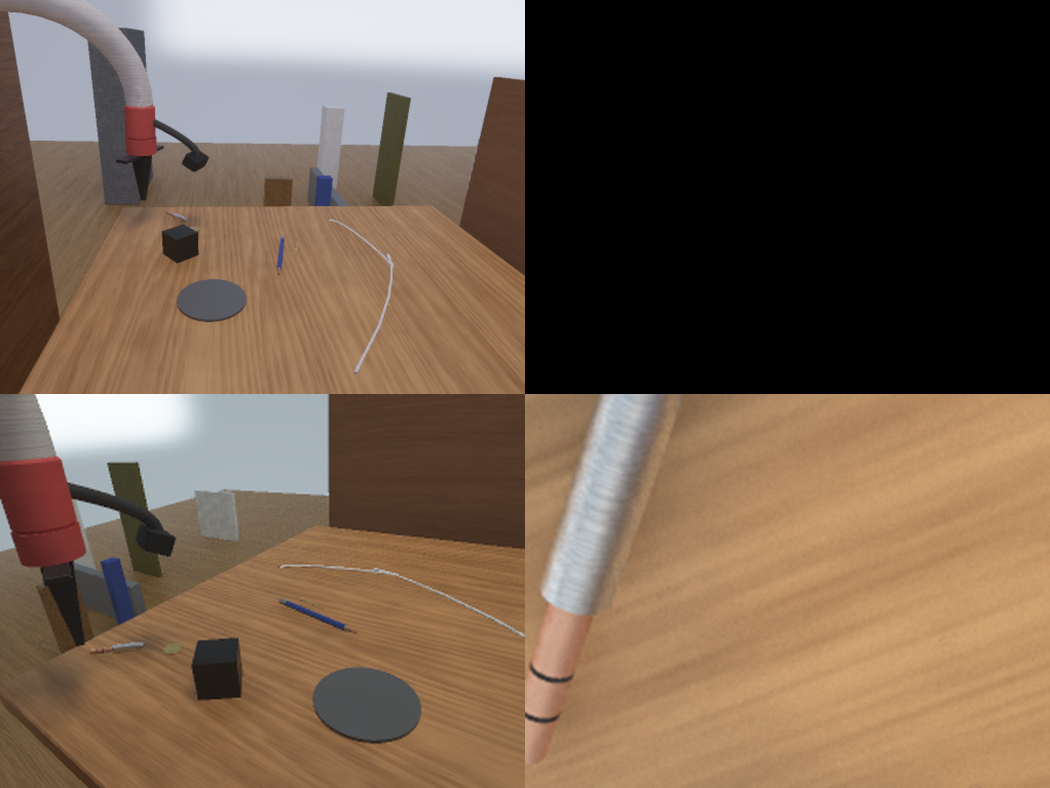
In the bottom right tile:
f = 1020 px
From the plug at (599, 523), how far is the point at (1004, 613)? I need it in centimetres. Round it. 6 cm
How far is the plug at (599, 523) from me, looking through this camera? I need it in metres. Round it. 0.14 m
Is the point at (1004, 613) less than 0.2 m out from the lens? yes
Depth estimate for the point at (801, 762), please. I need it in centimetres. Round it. 17 cm
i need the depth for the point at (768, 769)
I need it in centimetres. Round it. 17 cm
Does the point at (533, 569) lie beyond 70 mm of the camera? yes
